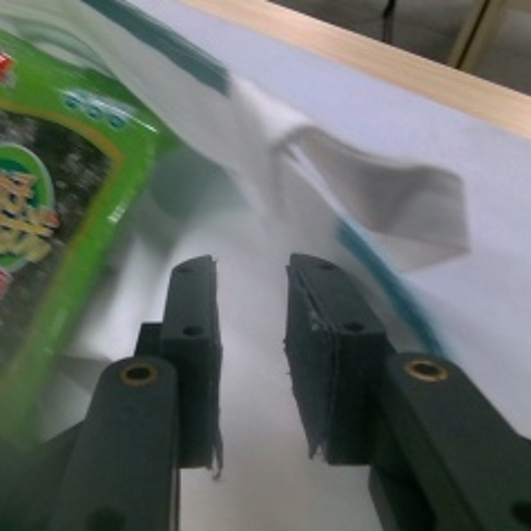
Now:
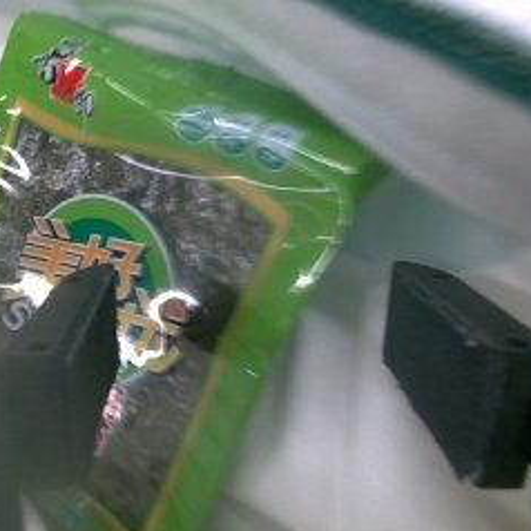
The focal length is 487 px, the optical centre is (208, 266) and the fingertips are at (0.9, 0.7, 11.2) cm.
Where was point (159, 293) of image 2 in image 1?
[42, 209]
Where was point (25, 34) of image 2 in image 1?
out of view
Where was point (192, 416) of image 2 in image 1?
[51, 290]
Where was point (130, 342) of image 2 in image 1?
[17, 242]
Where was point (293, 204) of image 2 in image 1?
[126, 152]
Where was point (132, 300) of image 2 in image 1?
[23, 214]
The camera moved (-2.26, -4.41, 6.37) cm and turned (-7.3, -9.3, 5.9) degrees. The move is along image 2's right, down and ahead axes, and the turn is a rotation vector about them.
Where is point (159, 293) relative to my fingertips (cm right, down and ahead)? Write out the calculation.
In image 1: (42, 209)
Lens distortion: small
Without the rotation = (42, 209) rotated by (7.3, 9.3, -5.9) degrees = (116, 162)
Shift in y = 162 - 293 = -131 px
Pixels from centre = 162 - 266 = -104 px
Depth = (focal length * move down - pixels from centre * move ahead) / shift = (487 * (-4.41) - (-104) * 6.37) / (-131) = (-2147.67 - (-662.48)) / (-131) = -1485.19 / (-131) = 11.3 cm
Right of the camera = (x - centre x) * depth / focal length = (159 - 208) * 11.3 / 487 = -1.1 cm
Down from the camera = (y - centre y) * depth / focal length = (293 - 266) * 11.3 / 487 = 0.6 cm
From the fingertips = (right, down, depth) - fingertips = (-1.1, 0.6, 11.3) - (0.9, 0.7, 11.2) = (-2.0, -0.1, 0.1) cm
Would the fingertips close on that exact spot? maybe
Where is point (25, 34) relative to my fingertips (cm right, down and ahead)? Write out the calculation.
In image 1: out of view, so can't triangulate
Depth: about 12.7 cm
Right of the camera = (x - centre x) * depth / focal length = (25 - 208) * 12.7 / 487 = -4.8 cm
Down from the camera = (y - centre y) * depth / focal length = (34 - 266) * 12.7 / 487 = -6.1 cm
From the fingertips = (right, down, depth) - fingertips = (-4.8, -6.1, 12.7) - (0.9, 0.7, 11.2) = (-5.7, -6.8, 1.5) cm
Would the fingertips close on that exact spot? no
